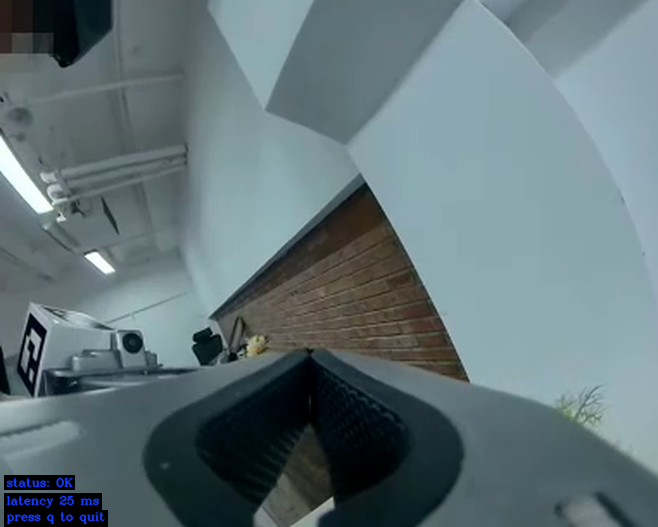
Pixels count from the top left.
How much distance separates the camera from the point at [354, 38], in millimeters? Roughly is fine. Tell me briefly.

The camera is 310 millimetres from the point at [354, 38].

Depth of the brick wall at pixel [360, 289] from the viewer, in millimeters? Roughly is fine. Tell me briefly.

I'd say 1031 millimetres.

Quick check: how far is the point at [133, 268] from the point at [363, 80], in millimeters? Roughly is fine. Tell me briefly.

I get 4976 millimetres.

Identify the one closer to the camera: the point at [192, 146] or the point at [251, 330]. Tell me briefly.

It looks like the point at [192, 146] is nearer.

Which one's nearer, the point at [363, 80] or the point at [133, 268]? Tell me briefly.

That's the point at [363, 80].

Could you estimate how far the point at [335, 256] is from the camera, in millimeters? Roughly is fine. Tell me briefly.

Approximately 1065 millimetres.

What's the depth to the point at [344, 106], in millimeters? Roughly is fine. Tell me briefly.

Close to 437 millimetres.

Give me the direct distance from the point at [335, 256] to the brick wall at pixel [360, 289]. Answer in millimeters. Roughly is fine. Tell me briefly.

Best guess: 165 millimetres.

